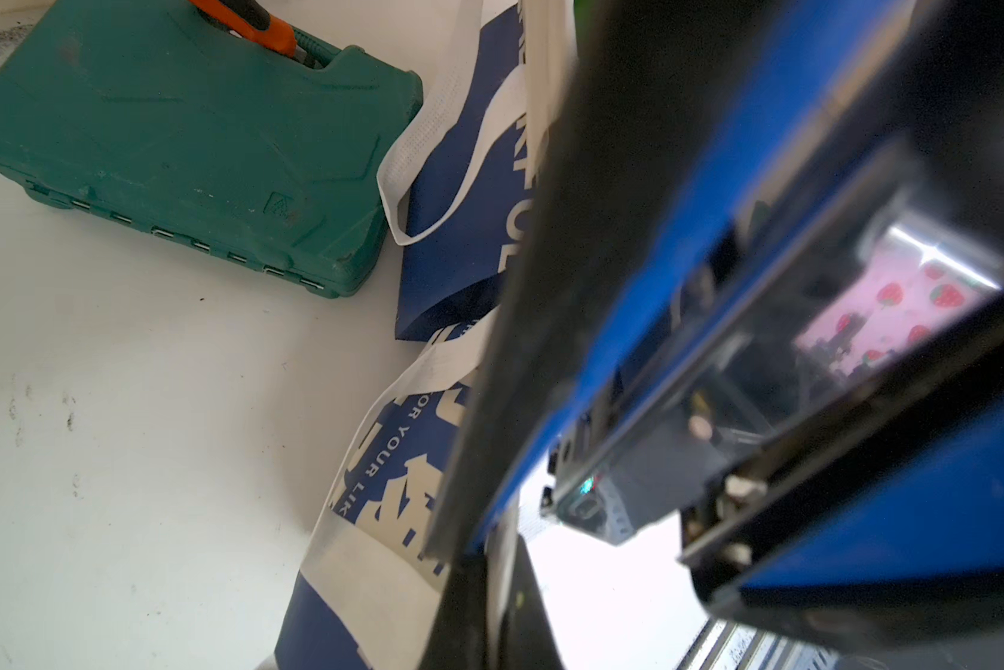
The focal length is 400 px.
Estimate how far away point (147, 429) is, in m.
0.271
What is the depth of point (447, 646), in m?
0.063
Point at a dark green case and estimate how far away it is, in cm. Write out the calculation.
Position in the image: (153, 123)
Opposite edges: (155, 234), (222, 30)
Apparent size = sqrt((222 - 155)^2 + (234 - 30)^2) = 215 px
True size ≈ 15.0 cm
Distance from the camera = focal length * true size / apparent size = 400 * 15.0 / 215 = 27.9 cm
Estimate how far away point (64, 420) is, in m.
0.258
